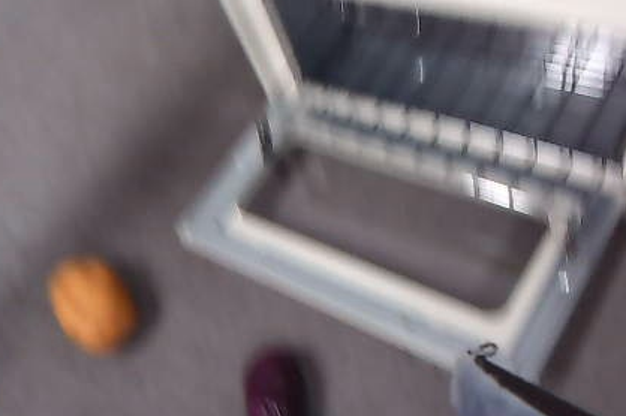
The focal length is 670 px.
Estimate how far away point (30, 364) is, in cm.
59.9
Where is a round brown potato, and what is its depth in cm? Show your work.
Position in the image: (93, 306)
Opposite edges: (70, 260), (115, 349)
Size in the image = sqrt((115 - 70)^2 + (349 - 260)^2) = 100 px
Physical size: about 8.7 cm
Distance from the camera = focal length * physical size / size in the image = 670 * 8.7 / 100 = 58.3 cm
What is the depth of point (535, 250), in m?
0.504
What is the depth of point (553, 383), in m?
0.458
